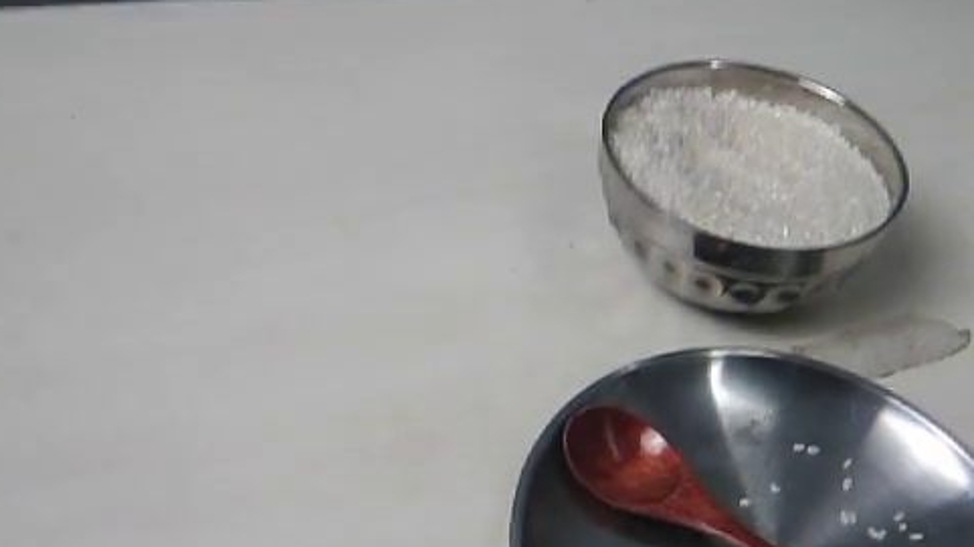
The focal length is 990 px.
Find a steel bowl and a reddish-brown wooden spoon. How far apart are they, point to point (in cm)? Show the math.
Steel bowl: pixel (712, 271), depth ≈ 42.4 cm
Reddish-brown wooden spoon: pixel (623, 461), depth ≈ 39.7 cm
Difference in the image plane ≈ 8.9 cm
Depth difference = 42.4 - 39.7 = 2.7 cm
Straight-line distance = √(difference in the image plane² + depth difference²) = √(8.9² + 2.7²) = 9.3 cm
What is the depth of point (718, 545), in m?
0.39
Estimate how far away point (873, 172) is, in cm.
46.8
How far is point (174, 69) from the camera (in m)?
0.56
